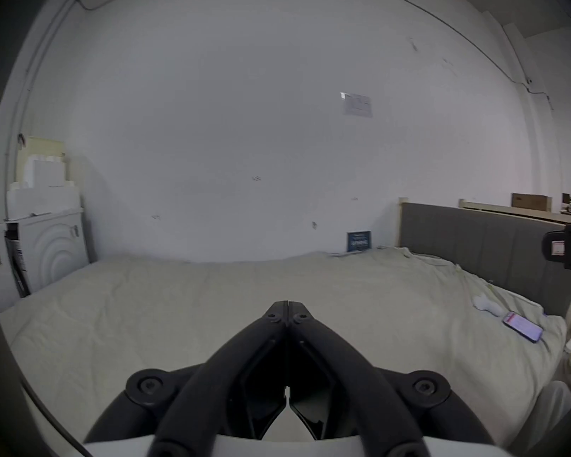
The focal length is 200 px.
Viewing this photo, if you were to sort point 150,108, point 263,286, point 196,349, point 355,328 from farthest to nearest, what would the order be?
point 150,108 → point 263,286 → point 355,328 → point 196,349

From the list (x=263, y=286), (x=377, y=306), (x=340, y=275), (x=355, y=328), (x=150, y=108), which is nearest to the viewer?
(x=355, y=328)

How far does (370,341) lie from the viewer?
444mm

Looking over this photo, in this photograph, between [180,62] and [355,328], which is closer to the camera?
[355,328]

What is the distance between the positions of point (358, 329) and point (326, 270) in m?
0.445

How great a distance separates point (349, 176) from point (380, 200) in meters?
0.282

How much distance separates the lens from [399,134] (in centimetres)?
117.3

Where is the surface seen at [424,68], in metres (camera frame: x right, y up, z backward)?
(1.236, 1.391, -1.088)

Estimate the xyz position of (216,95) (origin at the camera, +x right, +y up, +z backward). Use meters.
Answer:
(-0.419, 0.792, -0.984)

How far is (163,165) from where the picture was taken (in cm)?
102.2

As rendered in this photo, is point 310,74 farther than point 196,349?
Yes

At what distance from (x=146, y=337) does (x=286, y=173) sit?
1026 millimetres

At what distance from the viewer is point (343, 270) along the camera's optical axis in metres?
0.920

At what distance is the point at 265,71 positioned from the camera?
3.247 feet

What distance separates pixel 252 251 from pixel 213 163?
564 millimetres

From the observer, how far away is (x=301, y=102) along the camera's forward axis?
105.8cm

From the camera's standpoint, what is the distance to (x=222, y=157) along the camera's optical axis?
1066 millimetres

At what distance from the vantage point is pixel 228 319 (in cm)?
56.0

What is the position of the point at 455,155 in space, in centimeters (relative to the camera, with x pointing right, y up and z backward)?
(150.1, 61.7, -126.7)

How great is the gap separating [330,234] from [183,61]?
1.516m

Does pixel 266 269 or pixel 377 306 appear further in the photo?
pixel 266 269

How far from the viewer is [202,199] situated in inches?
43.01

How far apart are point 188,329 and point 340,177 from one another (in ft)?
3.624
